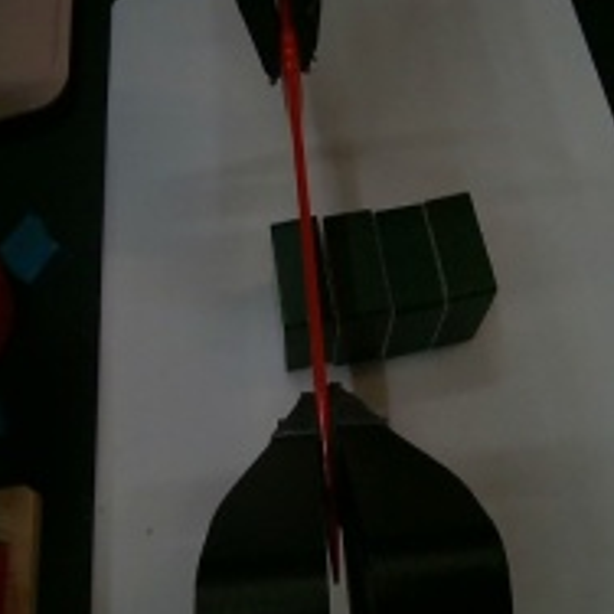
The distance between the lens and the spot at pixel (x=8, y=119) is 28.6 cm.
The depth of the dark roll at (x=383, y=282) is 19.8 cm.
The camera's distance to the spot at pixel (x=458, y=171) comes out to 26.4 cm.
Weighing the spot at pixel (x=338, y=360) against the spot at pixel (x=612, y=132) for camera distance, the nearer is the spot at pixel (x=338, y=360).
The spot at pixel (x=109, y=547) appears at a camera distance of 20.6 cm.
